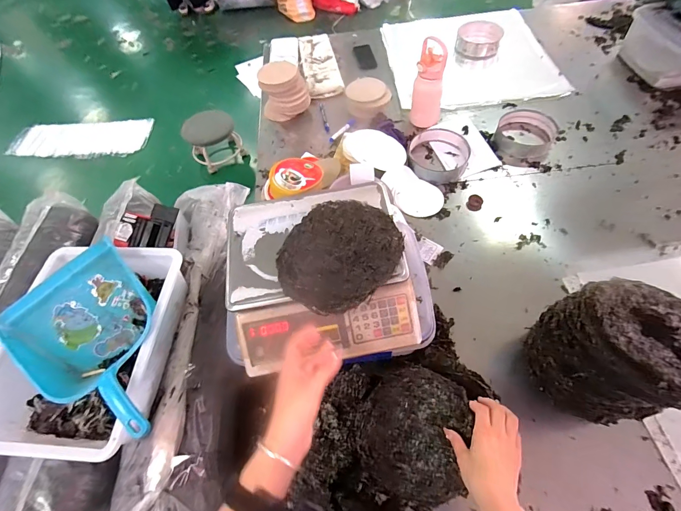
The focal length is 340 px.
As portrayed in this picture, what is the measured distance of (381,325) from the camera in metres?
0.607

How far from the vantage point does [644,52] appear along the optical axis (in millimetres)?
1221

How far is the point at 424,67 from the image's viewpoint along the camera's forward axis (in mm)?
1011

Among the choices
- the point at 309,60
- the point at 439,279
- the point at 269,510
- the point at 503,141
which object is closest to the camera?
the point at 269,510

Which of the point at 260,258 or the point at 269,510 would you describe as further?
the point at 260,258

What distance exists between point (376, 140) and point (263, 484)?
971 millimetres

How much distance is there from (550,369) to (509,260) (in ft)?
1.141

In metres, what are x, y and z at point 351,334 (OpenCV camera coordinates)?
(0.019, 0.141, 0.604)

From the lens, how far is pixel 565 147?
108.6 cm

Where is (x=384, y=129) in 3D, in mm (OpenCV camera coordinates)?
(144, -413, 1118)

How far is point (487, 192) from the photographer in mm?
1016

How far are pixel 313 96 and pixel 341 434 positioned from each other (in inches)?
44.90

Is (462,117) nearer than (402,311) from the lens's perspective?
No

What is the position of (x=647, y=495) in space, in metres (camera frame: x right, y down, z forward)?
(0.567, 0.443, 0.628)

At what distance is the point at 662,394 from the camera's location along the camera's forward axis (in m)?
0.463

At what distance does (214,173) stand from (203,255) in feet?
4.577

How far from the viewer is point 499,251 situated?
36.08 inches

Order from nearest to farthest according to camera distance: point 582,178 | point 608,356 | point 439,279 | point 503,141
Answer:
point 608,356, point 439,279, point 582,178, point 503,141

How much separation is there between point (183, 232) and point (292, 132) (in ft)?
1.988

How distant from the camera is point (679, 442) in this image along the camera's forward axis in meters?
0.657

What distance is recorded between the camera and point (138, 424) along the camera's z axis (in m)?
0.490

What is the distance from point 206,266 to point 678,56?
1.602 metres

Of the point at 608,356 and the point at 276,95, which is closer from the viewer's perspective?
the point at 608,356
